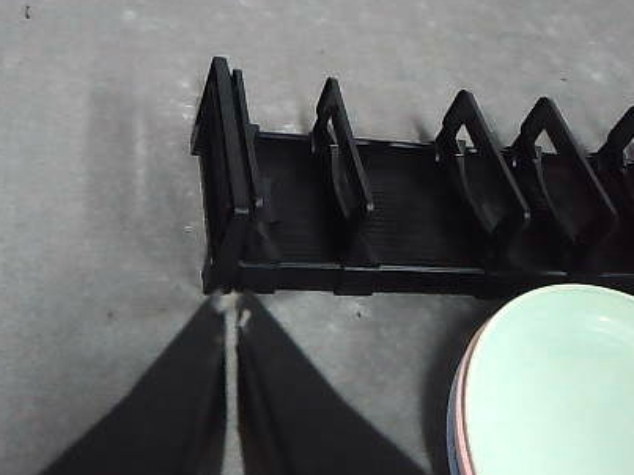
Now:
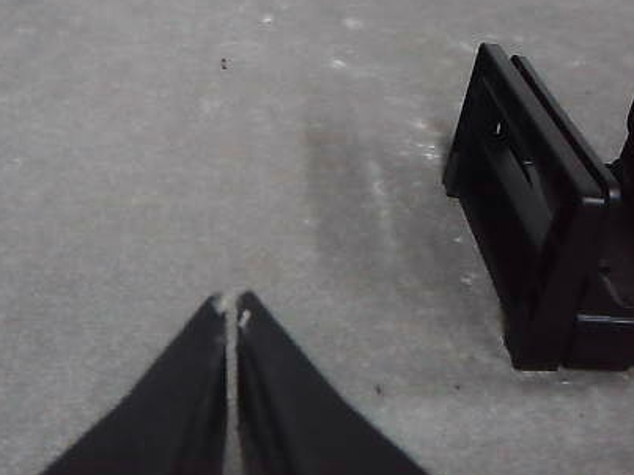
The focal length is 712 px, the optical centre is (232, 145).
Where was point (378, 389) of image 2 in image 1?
[109, 314]
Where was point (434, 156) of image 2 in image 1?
[189, 116]
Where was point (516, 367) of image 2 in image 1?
[205, 292]
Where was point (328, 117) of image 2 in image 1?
[111, 74]
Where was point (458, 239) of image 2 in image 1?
[190, 193]
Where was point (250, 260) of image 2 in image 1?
[33, 215]
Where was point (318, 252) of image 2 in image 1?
[85, 207]
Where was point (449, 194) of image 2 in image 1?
[192, 153]
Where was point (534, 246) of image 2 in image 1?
[219, 220]
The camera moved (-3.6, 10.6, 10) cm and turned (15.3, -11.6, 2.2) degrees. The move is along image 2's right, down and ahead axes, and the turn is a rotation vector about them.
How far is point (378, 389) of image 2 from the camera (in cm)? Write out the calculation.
Match in image 1: (109, 314)
Lens distortion: small
Without the rotation = (109, 314) rotated by (-15.3, 11.6, -2.2) degrees = (261, 533)
Parallax in y = 533 - 389 = 144 px
Pixels from centre = 533 - 145 = 388 px
Depth = (focal length · move down - pixels from centre · move ahead) / parallax = (712 · 10.6 - 388 · 10) / 144 = (7547.2 - 3880) / 144 = 3667.2 / 144 = 25.5 cm
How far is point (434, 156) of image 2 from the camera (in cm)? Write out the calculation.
Match in image 1: (189, 116)
Lens distortion: small
Without the rotation = (189, 116) rotated by (-15.3, 11.6, -2.2) degrees = (338, 309)
Parallax in y = 309 - 156 = 153 px
Pixels from centre = 309 - 145 = 164 px
Depth = (focal length · move down - pixels from centre · move ahead) / parallax = (712 · 10.6 - 164 · 10) / 153 = (7547.2 - 1640) / 153 = 5907.2 / 153 = 38.6 cm
